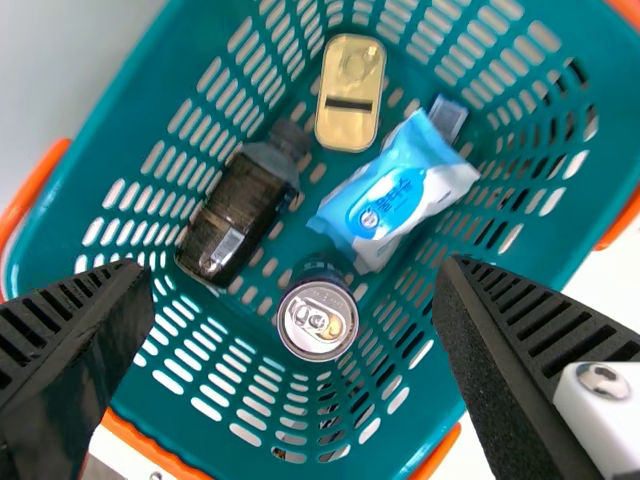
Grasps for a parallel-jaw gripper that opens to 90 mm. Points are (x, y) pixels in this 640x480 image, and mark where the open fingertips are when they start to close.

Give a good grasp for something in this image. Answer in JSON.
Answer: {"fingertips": [[306, 91], [384, 105]]}

